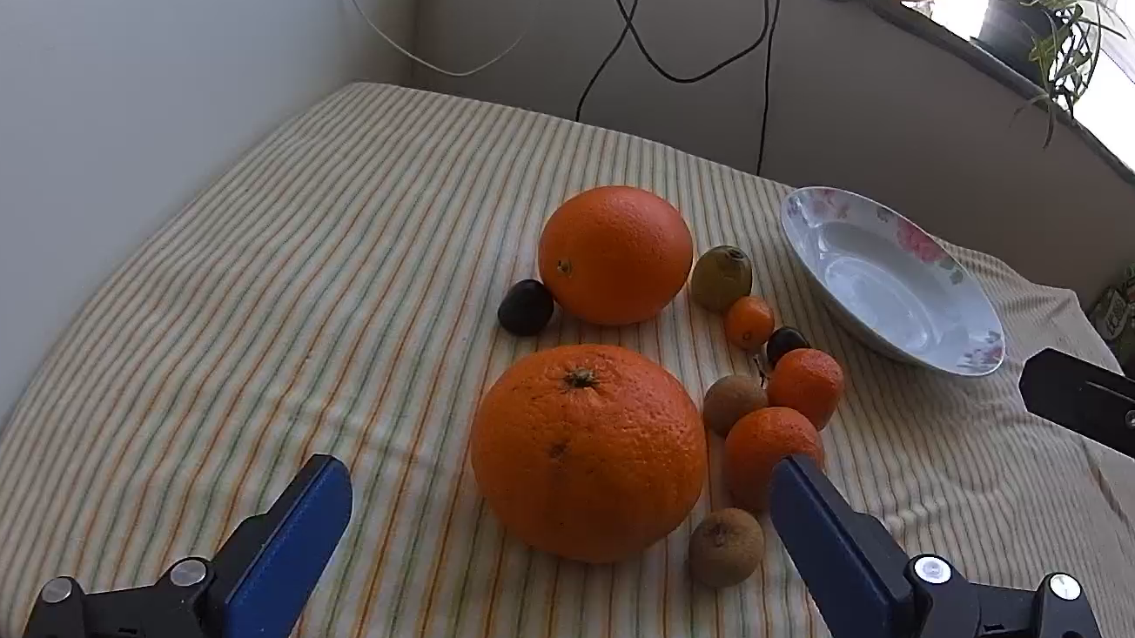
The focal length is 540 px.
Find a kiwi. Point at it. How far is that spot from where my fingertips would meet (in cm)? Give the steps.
Where the fingertips would meet: pixel (560, 446), depth ≈ 13.1 cm
Kiwi: pixel (719, 281), depth ≈ 26.3 cm
Ahead = object depth − fingertip depth = 26.3 − 13.1 = 13.2 cm
Right of the fingertips ≈ 8.0 cm
Down from the fingertips ≈ -4.8 cm
Distance = √(ahead² + right² + down²) = √(13.2² + 8.0² + (-4.8)²) = 16.2 cm
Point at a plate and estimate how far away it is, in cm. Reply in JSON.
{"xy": [874, 265], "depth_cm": 33.3}
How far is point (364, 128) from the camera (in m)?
0.350
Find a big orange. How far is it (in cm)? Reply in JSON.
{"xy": [588, 442], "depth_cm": 13.9}
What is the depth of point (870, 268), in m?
0.331
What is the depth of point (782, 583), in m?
0.164
